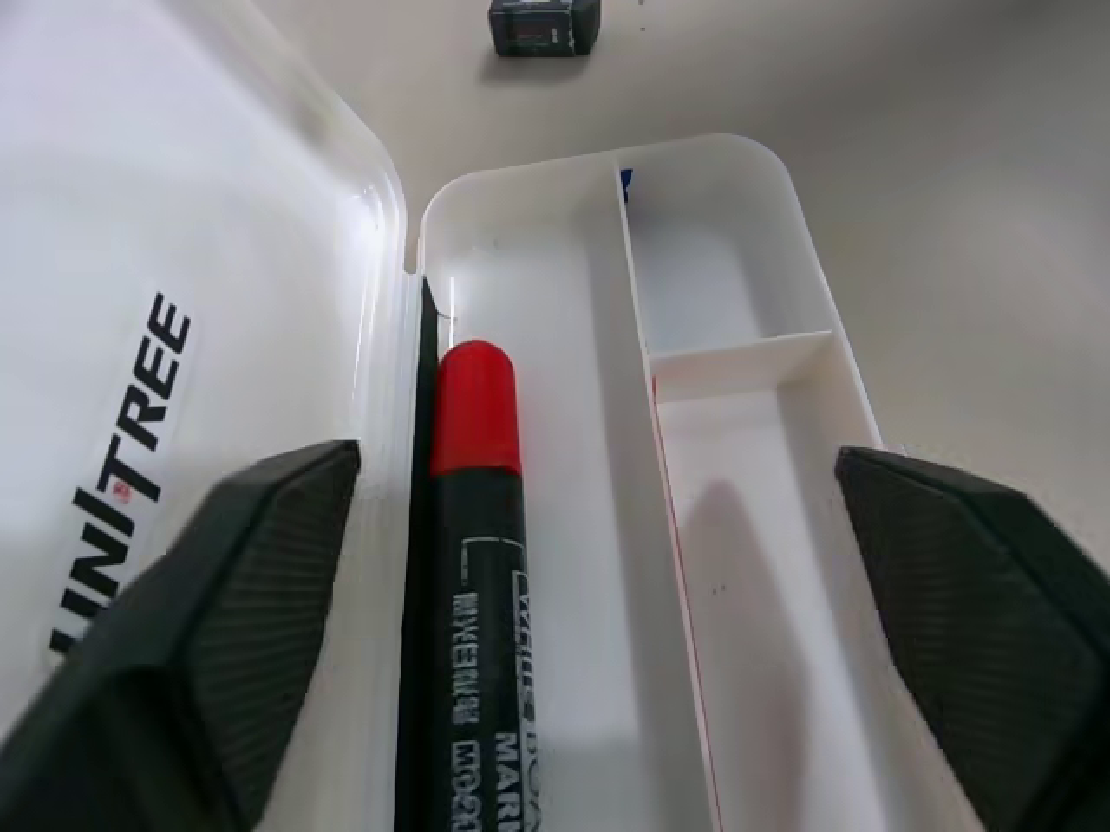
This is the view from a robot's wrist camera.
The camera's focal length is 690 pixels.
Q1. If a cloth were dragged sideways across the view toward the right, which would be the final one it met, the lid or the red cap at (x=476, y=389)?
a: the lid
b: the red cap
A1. b

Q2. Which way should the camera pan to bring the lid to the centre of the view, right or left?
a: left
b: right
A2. a

